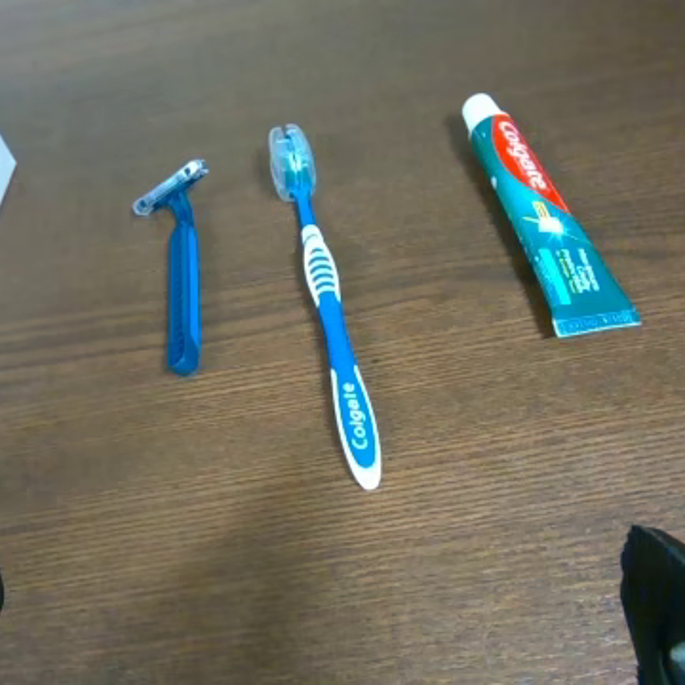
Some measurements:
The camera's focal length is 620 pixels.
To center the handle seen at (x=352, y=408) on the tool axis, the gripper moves 2.1 cm right and 4.8 cm down.
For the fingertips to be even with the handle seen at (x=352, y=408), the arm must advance 12.8 cm.
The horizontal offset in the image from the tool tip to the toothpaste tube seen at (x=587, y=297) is 11.5 cm right.
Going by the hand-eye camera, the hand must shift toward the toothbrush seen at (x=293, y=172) up.
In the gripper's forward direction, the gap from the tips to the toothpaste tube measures 15.8 cm.
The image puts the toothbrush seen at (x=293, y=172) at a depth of 30.4 cm.
